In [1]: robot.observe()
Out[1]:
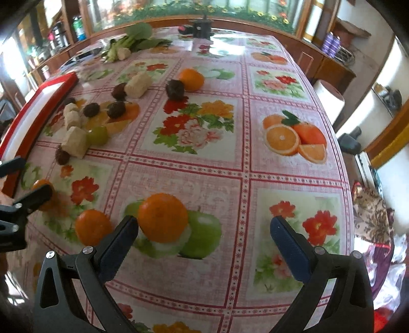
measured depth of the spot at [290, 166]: 5.6in
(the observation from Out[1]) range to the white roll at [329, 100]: 27.5in
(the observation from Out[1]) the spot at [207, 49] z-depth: 11.3in
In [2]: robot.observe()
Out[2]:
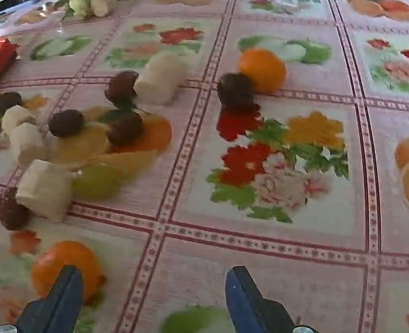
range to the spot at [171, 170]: 7.7in
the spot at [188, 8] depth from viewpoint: 12.8in
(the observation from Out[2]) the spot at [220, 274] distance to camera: 6.0in
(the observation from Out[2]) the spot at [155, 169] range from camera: 7.7in
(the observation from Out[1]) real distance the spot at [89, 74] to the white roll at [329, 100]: 47.4in
